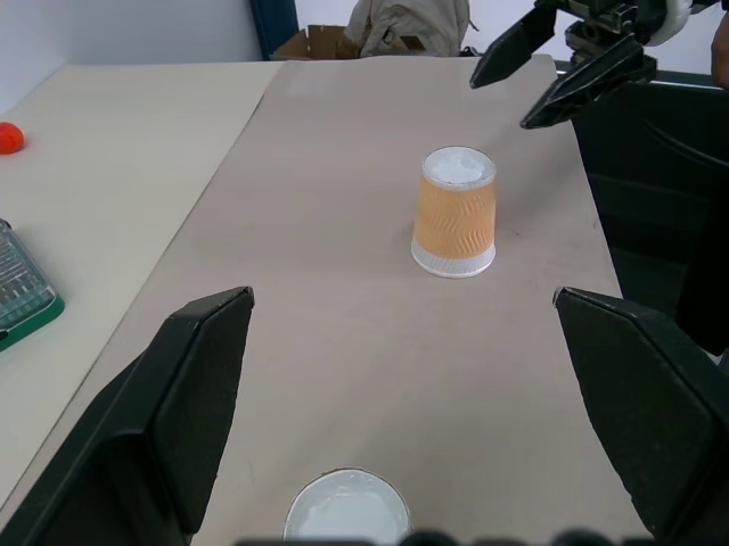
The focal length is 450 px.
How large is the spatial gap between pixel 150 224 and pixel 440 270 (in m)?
0.293

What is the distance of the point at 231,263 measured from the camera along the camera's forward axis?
1.310ft

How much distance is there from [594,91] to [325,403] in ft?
0.826

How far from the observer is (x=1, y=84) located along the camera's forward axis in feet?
2.192

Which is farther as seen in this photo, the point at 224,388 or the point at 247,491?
the point at 247,491

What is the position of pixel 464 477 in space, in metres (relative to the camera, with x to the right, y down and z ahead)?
(0.056, 0.114, 0.253)

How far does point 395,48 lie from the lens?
3.716 ft

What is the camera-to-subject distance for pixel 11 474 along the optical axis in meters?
0.285

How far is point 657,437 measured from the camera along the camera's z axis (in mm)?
69

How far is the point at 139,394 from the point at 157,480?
1.2cm

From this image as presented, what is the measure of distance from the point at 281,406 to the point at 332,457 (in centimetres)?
5.0

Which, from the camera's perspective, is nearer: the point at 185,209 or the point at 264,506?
the point at 264,506

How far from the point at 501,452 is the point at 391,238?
20.4 cm

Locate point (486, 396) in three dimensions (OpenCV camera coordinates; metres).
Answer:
(0.078, 0.077, 0.286)

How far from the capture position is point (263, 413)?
29.4 cm

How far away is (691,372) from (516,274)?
302mm

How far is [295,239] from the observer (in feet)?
1.353

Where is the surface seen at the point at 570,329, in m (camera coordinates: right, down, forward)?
(0.044, 0.011, 0.095)

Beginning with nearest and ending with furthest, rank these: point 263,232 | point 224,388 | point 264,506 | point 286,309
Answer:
point 224,388 < point 264,506 < point 286,309 < point 263,232

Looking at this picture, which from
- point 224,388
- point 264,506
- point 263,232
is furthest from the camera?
point 263,232

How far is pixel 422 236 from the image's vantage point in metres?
0.359

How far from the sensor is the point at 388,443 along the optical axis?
0.272 m
